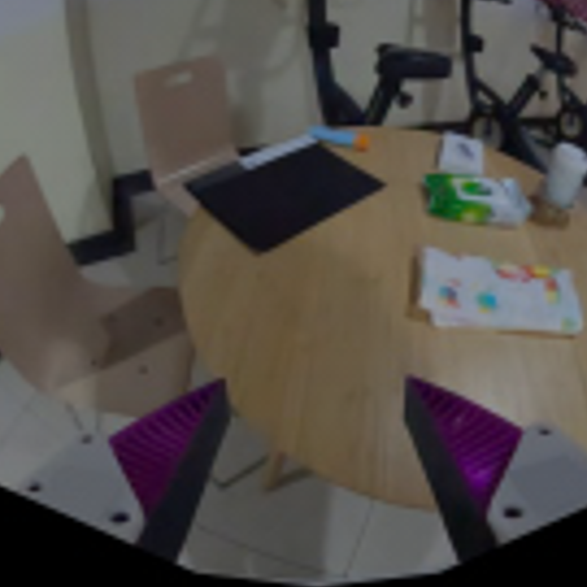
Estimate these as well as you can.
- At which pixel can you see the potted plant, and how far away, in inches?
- I'd need a view that shows the potted plant, and this one doesn't.
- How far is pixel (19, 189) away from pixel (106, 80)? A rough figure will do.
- roughly 51 in
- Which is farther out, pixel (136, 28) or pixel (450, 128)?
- That's pixel (450, 128).
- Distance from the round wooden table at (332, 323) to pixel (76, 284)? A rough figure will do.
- 31 in or so.
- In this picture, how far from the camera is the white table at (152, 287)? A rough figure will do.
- I don't see a white table.
